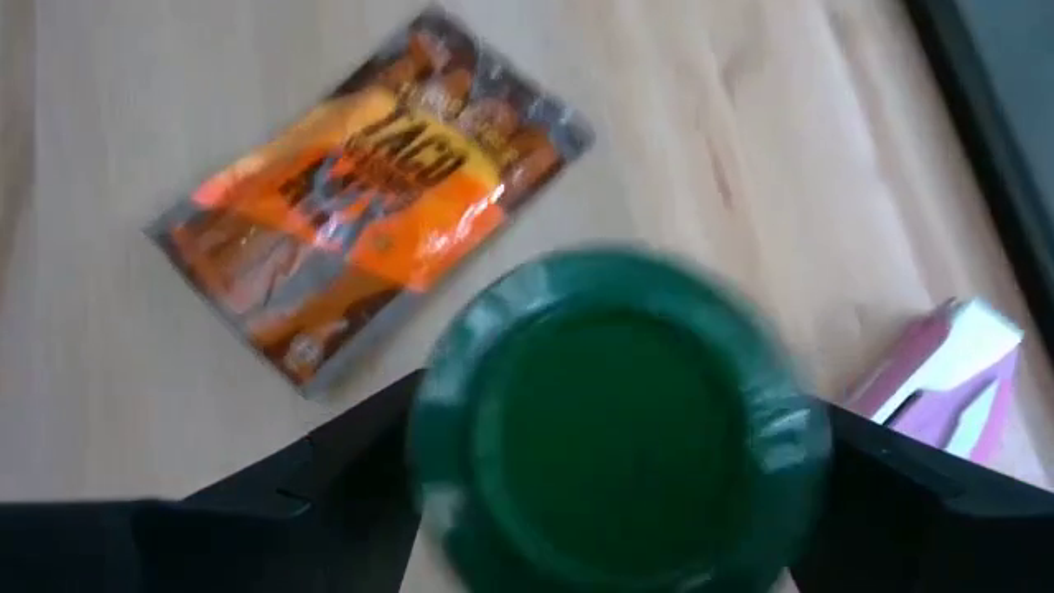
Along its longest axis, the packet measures 4.9 inches.
